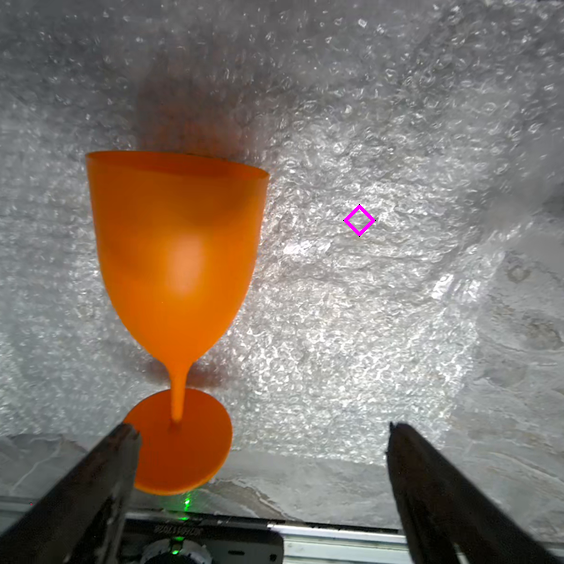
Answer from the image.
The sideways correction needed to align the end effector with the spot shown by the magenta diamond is 6 cm to the right.
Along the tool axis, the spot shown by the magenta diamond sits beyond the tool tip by 13 cm.
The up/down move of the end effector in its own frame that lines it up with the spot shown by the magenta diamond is 2 cm up.
